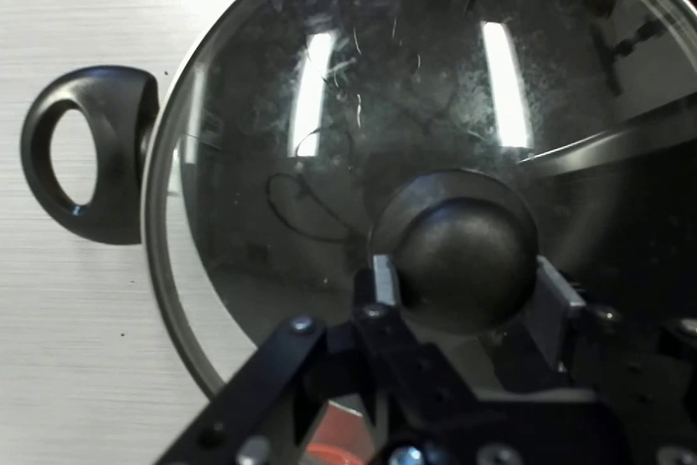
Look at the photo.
**2.2 cm wide hole, the pot handle at (110, 92) pass or not
Write 1 for yes and 0 for no.**
0

**What is the distance between the camera and the pot handle at (110, 92), in cm?**
approximately 20.7 cm

**how long is the thing, the pot handle at (110, 92)
(Unit: cm)**
approximately 7.6 cm

